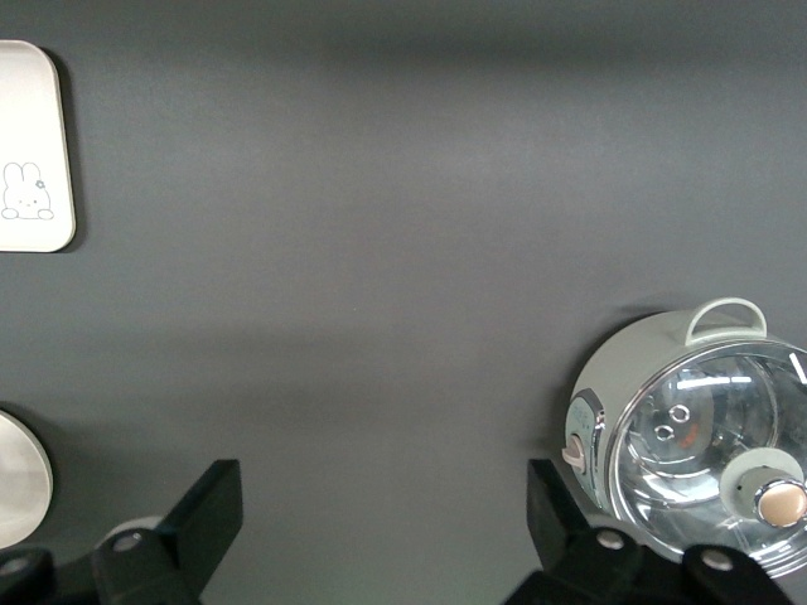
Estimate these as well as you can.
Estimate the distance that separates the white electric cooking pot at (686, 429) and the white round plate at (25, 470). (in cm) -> ~75.8 cm
